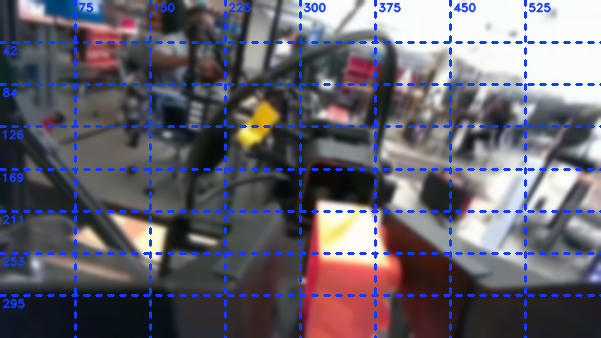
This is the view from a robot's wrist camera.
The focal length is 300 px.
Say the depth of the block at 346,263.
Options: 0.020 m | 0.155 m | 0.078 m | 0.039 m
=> 0.078 m
